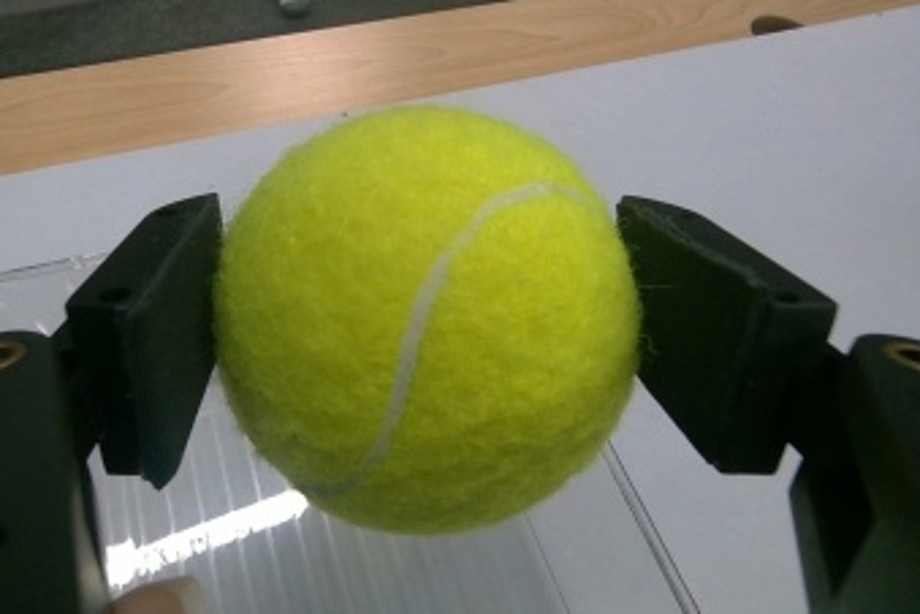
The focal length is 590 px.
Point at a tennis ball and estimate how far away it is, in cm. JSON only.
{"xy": [430, 308], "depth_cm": 7.7}
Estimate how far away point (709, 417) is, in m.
0.084
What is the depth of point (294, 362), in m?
0.084
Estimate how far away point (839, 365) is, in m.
0.073
